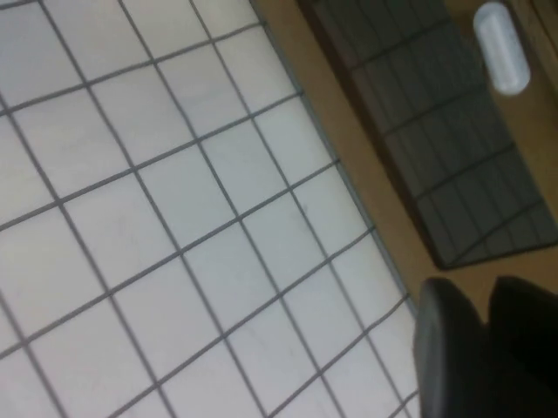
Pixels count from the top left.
[INFO] estimated depth of pixel 370,297: 0.336 m
[INFO] measured depth of pixel 273,362: 0.294 m
[INFO] measured depth of the handle @ 501,48: 0.227 m
[INFO] pixel 73,97/pixel 341,207 closer to camera: pixel 73,97
[INFO] distance between pixel 222,50 and the handle @ 501,48: 0.165 m
[INFO] shallower of pixel 91,394 and pixel 222,50: pixel 91,394
[INFO] pixel 30,224 depth value: 0.250 m
